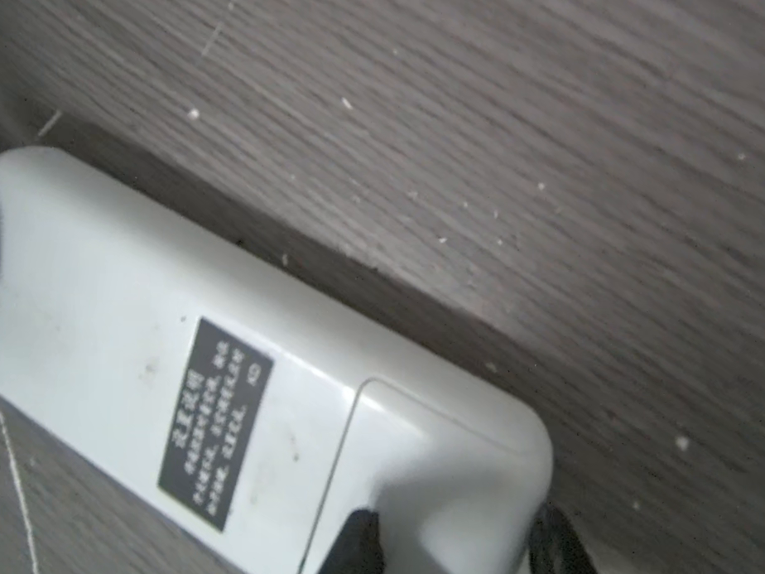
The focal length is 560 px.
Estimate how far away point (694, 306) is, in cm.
9.5
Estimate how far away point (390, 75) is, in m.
0.11
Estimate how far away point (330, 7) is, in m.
0.11
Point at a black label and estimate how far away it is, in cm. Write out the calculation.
Position in the image: (226, 367)
Edges: (188, 507), (237, 339)
Size in the image = √((237 − 188)² + (507 − 339)²) = 175 px
Actual size ≈ 3.4 cm
Distance from the camera = focal length × actual size / size in the image = 560 × 3.4 / 175 = 10.9 cm
